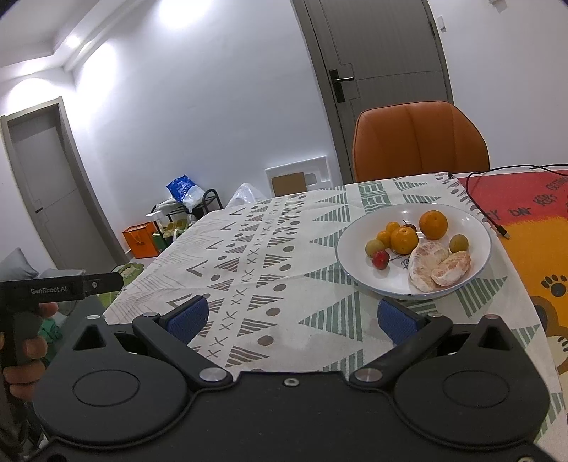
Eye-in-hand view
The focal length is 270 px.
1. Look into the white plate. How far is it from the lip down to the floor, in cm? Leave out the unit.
3.3
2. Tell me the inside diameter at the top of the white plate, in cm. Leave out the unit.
19.2
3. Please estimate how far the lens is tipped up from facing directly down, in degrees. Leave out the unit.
64
